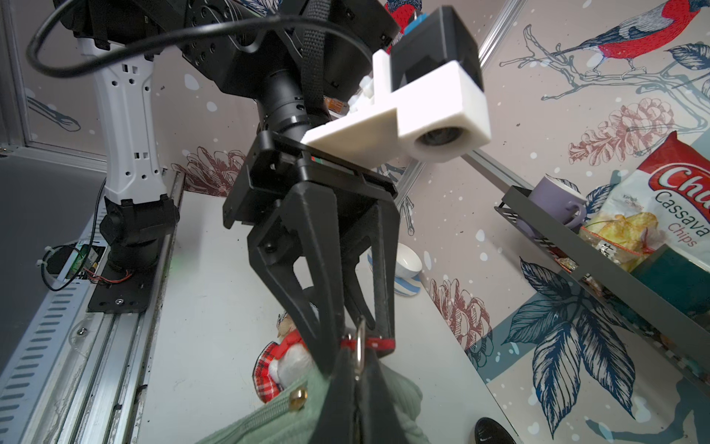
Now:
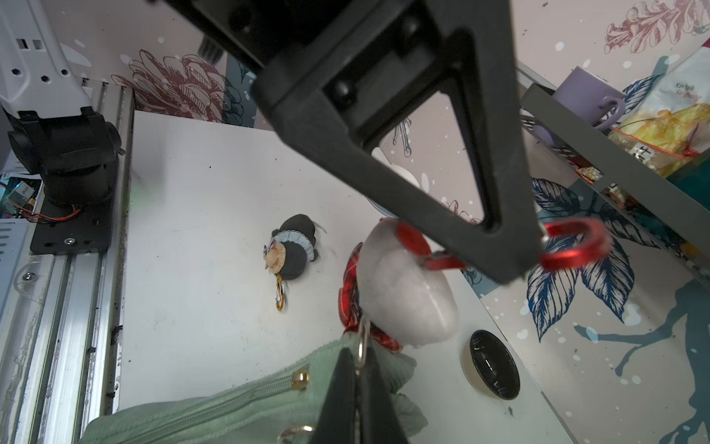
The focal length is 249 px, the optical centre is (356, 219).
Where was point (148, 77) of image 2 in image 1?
[199, 165]
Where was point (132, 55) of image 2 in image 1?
[191, 150]
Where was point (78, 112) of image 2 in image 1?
[158, 198]
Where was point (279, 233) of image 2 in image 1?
hidden
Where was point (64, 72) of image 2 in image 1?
[156, 171]
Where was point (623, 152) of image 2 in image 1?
[590, 248]
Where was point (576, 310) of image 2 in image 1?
[584, 402]
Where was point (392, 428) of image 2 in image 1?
on the gripper
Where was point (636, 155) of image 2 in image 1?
[601, 251]
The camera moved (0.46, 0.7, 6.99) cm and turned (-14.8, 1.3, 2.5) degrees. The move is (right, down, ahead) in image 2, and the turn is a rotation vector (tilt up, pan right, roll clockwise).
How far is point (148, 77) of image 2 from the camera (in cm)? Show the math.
In image 1: (199, 165)
Lens distortion: small, but non-square pixels can throw off triangulation
Estimated depth ≈ 57.2 cm
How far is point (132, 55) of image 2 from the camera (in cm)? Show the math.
In image 1: (191, 150)
Lens distortion: small, but non-square pixels can throw off triangulation
Estimated depth ≈ 53.5 cm
